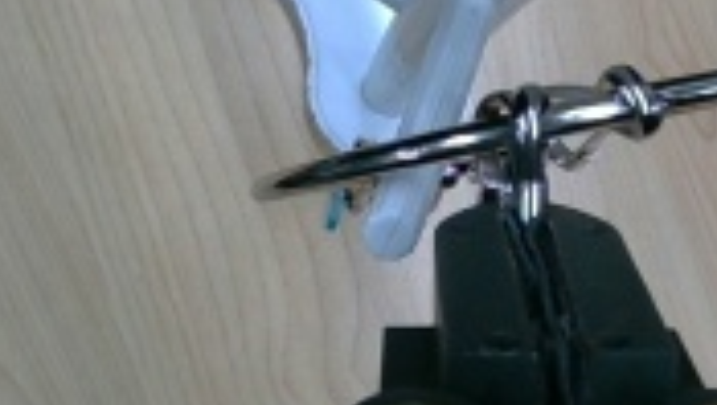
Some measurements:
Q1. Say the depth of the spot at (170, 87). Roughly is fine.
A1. 32 centimeters

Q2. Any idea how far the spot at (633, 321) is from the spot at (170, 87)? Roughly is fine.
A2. 26 centimeters

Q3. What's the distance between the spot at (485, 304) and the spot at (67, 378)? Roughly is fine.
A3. 26 centimeters

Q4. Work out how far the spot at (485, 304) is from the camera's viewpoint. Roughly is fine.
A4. 9 centimeters

